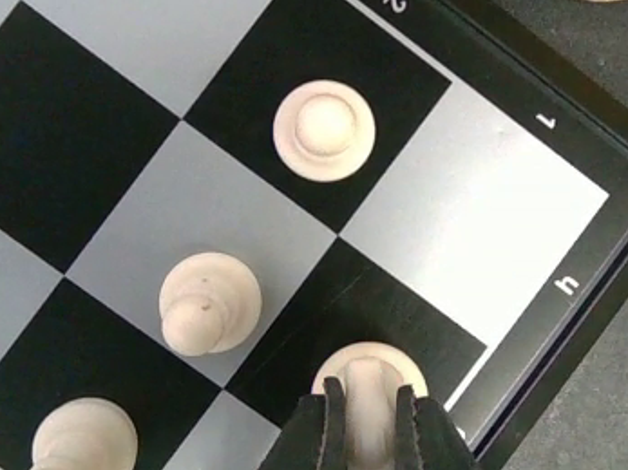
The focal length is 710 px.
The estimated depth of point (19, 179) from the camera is 12 cm.
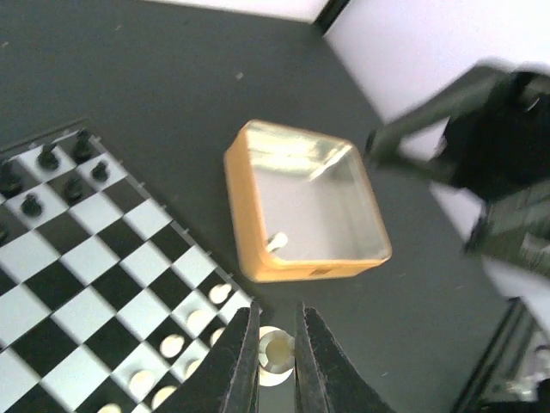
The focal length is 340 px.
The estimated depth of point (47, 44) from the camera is 38 cm.
